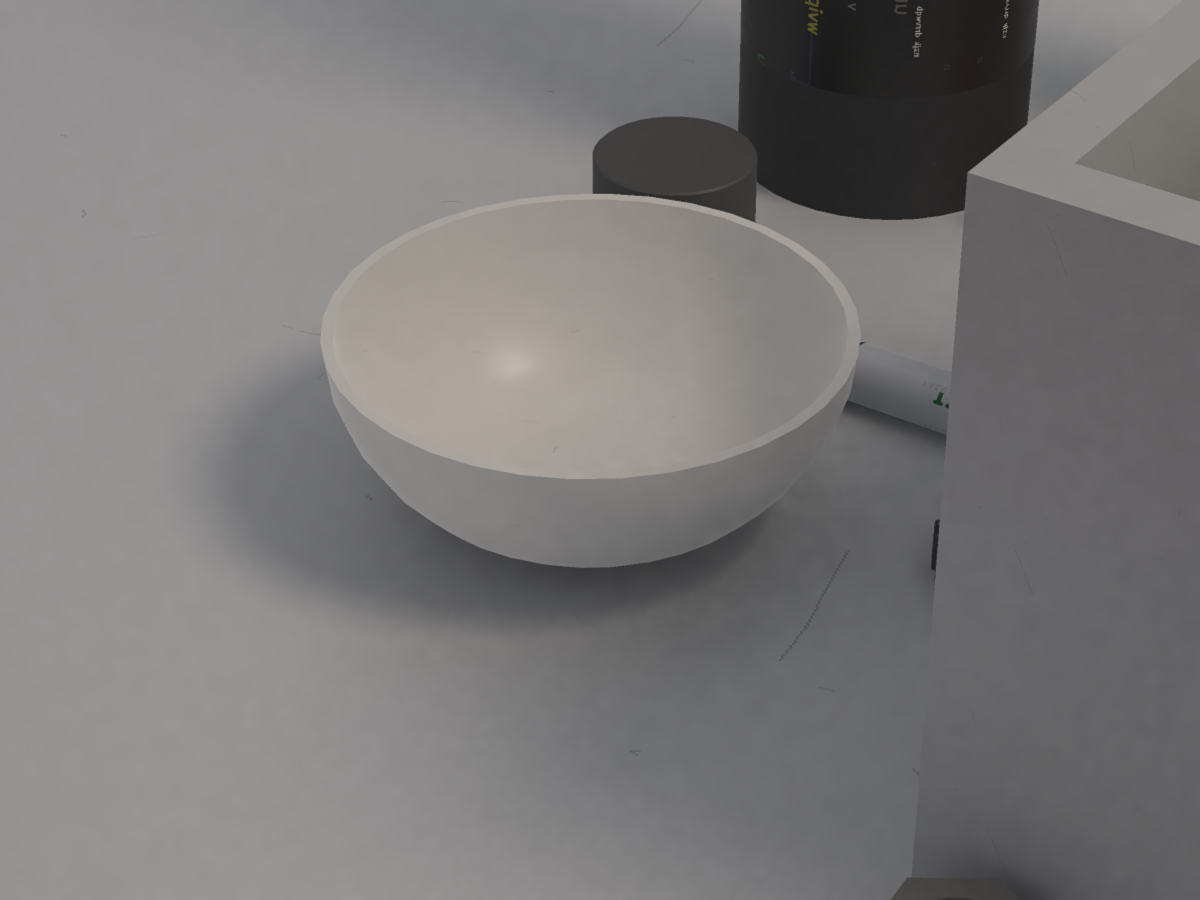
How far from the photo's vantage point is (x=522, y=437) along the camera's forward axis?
0.71 metres

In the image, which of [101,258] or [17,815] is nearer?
[17,815]

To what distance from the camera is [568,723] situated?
62.4cm

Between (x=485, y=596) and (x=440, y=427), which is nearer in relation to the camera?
(x=485, y=596)

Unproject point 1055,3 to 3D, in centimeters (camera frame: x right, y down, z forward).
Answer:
(15.5, -15.2, 93.5)

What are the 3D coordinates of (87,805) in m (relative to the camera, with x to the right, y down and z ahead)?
(-0.112, 0.078, 0.602)

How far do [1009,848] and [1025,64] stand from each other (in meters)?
0.32

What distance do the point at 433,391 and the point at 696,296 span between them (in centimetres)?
7.4

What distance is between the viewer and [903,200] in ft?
2.66

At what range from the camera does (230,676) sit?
639 millimetres

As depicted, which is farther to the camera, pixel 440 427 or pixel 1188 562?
pixel 440 427

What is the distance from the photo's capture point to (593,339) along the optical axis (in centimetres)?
72.9

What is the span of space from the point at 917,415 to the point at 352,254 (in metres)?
0.18

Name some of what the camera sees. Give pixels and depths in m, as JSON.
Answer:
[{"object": "bowl", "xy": [590, 373], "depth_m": 0.727}]

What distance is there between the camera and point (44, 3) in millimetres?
939

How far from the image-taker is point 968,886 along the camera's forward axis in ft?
1.82

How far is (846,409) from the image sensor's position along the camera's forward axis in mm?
730

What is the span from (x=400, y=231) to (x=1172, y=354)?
0.37 metres
